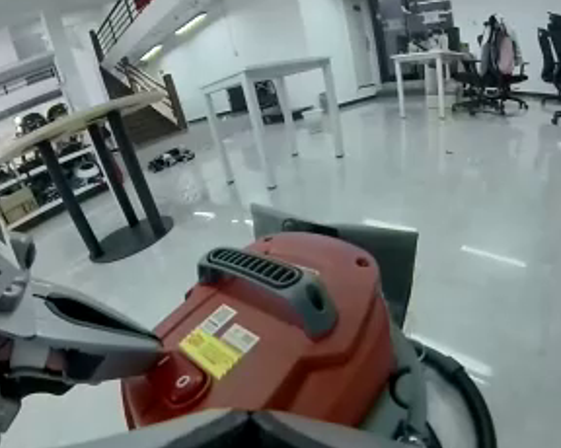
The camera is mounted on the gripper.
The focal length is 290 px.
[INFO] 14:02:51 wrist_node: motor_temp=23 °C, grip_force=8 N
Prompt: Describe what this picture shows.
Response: A robot gripper is reaching toward the switch on a red machine with a grey handle, in a large bright room with tables, office chairs, shelves and a staircase.

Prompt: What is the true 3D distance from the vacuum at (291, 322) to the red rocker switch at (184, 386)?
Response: The distance from the vacuum at (291, 322) to the red rocker switch at (184, 386) is 0.094 m.

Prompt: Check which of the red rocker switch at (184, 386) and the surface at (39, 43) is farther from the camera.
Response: Of the red rocker switch at (184, 386) and the surface at (39, 43), the one with the larger depth is the surface at (39, 43).

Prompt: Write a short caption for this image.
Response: Gripper at a red machine's power switch

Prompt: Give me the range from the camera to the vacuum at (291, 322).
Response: The vacuum at (291, 322) sits 0.217 m from the camera.

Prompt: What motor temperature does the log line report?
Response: 23 °C

